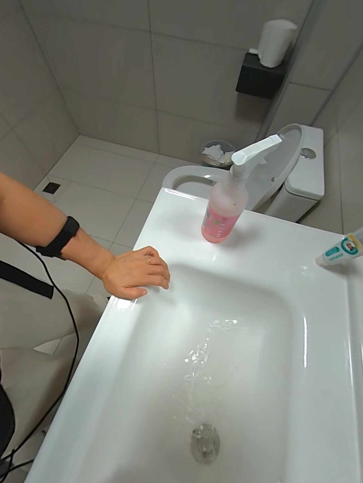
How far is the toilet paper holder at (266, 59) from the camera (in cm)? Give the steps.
Opposite edges: (278, 19), (258, 97)
Physical size ≈ 39.5 cm
Size in the image = √((278 - 258)² + (97 - 19)²) = 81 px
Focal length ≈ 200 px
Distance = focal length · physical size / size in the image = 200 · 39.5 / 81 = 97.5 cm
